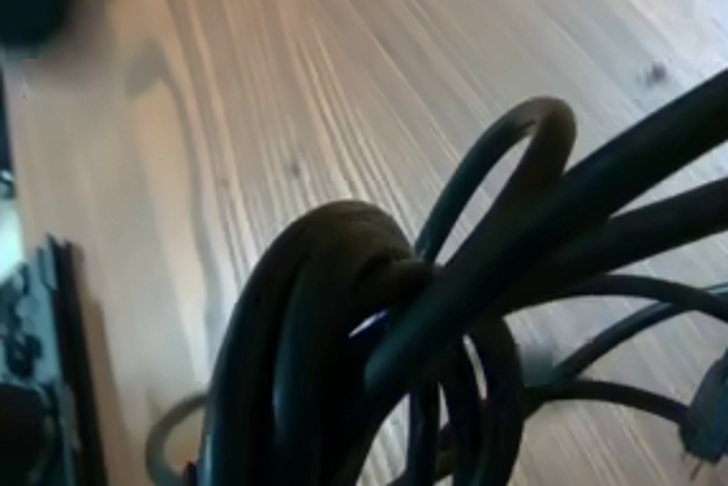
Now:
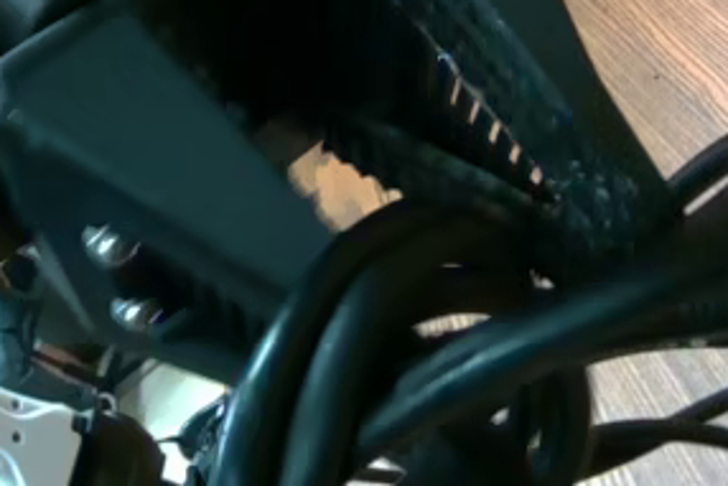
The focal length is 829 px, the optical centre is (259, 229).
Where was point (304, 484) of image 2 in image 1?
moved
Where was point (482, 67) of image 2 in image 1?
moved
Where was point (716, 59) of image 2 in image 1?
out of view
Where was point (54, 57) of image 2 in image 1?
moved
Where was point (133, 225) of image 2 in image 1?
moved
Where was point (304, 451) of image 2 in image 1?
moved
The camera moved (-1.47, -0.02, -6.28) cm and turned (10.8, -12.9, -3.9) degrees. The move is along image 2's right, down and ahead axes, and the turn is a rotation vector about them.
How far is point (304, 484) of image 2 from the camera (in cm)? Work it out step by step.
In image 1: it moved, so can't triangulate
Depth by eye: about 8.2 cm
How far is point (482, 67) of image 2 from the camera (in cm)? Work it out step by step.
In image 1: it moved, so can't triangulate
Depth by eye: about 10.6 cm
